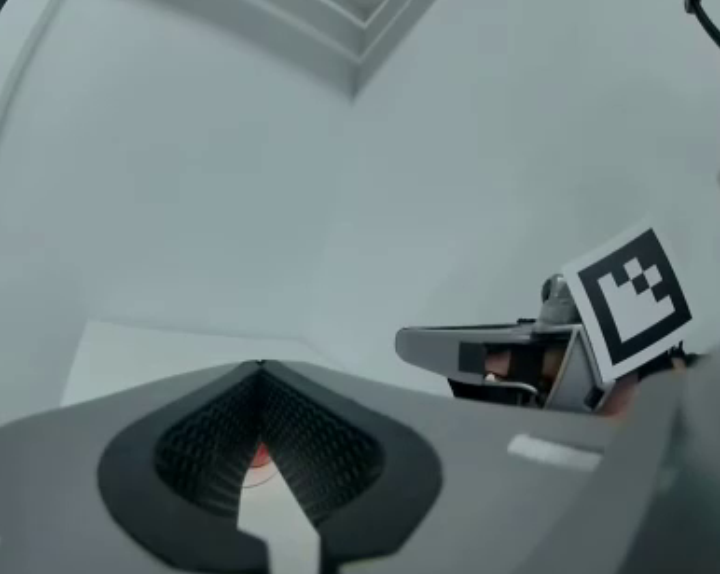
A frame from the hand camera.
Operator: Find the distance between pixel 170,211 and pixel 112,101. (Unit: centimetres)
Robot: ~30.7 cm.
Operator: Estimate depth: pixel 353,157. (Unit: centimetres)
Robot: ~84.1 cm.
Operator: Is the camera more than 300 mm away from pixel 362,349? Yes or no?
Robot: Yes.
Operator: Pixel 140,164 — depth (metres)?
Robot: ~0.461 m.
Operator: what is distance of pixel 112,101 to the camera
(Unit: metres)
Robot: ~0.373 m.
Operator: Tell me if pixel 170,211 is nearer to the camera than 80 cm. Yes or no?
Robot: Yes.
